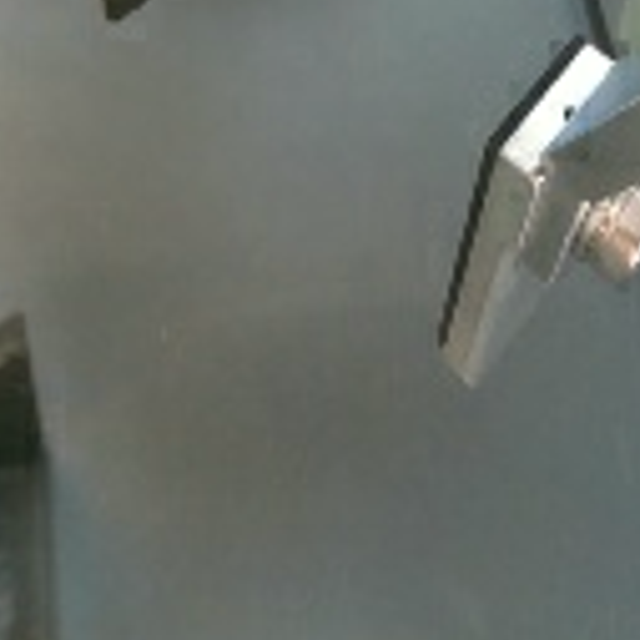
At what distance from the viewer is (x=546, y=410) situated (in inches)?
10.15

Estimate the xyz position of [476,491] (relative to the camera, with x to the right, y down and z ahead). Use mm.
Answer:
(47, 39, 244)

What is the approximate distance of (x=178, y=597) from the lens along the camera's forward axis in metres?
0.212

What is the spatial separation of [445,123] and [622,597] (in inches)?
5.02

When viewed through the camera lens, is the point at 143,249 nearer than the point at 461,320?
No

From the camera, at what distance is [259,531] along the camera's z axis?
22.3cm

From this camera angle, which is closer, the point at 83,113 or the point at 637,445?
the point at 83,113

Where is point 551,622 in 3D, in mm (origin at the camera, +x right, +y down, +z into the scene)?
(68, 66, 239)

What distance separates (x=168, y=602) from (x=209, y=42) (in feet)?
0.450

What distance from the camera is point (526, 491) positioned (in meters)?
0.248

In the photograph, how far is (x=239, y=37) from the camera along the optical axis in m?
0.265

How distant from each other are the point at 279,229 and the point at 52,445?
0.086m

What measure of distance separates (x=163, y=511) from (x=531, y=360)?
124 mm

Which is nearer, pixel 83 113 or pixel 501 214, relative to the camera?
pixel 501 214

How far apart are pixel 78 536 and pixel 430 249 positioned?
0.427 ft

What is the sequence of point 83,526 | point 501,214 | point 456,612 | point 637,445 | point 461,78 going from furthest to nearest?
point 461,78 → point 637,445 → point 456,612 → point 83,526 → point 501,214

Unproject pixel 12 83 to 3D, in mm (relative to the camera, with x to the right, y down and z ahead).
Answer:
(-97, -56, 239)

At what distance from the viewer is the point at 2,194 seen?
0.228 meters

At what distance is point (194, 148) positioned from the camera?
0.819ft

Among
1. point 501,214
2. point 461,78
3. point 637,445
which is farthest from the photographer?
point 461,78

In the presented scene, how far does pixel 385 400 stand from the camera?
244 millimetres

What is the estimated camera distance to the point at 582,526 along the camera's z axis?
250mm

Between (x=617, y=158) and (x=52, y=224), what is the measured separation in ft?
0.579
